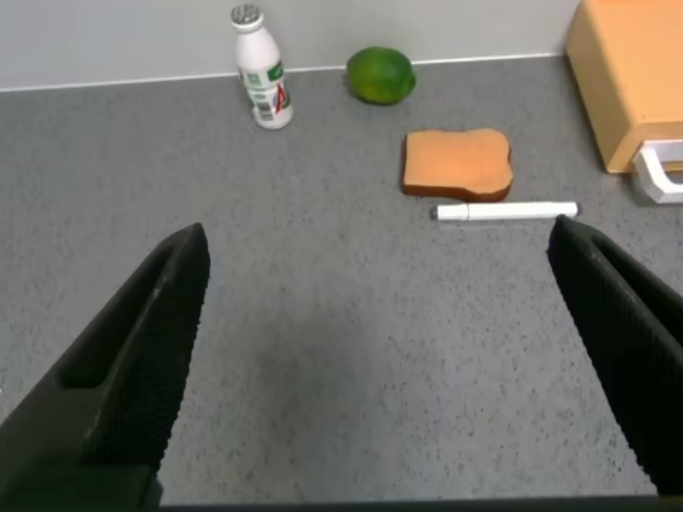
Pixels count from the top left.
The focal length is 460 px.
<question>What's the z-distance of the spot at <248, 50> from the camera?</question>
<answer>Approximately 0.489m</answer>
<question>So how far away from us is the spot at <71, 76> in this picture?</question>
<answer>Approximately 0.648m</answer>
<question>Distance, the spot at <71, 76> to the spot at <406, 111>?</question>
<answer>Approximately 0.476m</answer>
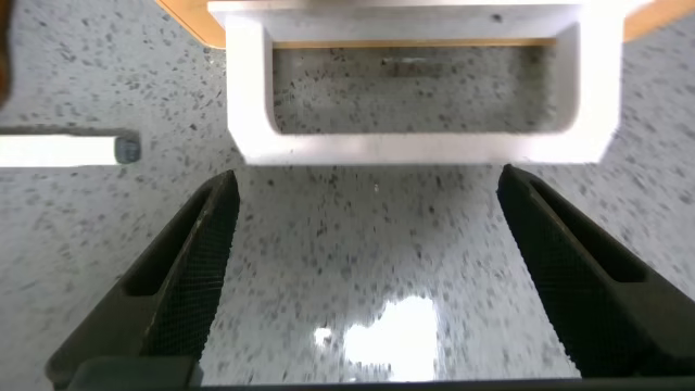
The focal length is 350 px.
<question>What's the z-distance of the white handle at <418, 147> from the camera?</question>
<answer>Approximately 0.132m</answer>
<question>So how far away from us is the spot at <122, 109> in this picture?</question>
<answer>Approximately 0.176m</answer>
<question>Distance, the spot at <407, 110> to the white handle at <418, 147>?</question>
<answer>Approximately 0.047m</answer>
